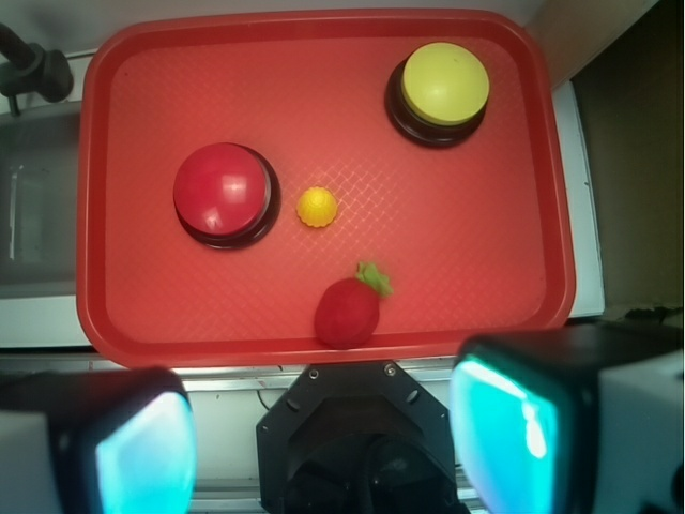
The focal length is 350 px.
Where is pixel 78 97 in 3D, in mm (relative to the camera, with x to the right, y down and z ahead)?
(-234, -156, 315)

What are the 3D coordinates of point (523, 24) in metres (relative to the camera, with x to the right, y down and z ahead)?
(0.186, -0.222, 0.307)

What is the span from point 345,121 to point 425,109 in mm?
70

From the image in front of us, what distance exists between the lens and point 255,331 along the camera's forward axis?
11.49 inches

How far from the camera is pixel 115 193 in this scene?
0.298m

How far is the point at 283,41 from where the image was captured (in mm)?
312

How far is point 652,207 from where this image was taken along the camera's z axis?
253mm

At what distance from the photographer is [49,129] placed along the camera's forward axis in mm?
314

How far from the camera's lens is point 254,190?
0.273 meters

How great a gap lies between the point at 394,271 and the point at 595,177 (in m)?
0.211

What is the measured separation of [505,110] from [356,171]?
0.149m

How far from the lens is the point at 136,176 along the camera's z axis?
29.9 centimetres

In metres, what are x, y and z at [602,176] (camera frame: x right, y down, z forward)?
(0.251, -0.078, 0.302)

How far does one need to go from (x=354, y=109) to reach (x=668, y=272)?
11.13 inches

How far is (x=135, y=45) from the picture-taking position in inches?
11.99

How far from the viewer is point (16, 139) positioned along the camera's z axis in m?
0.313

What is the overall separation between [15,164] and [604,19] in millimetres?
511
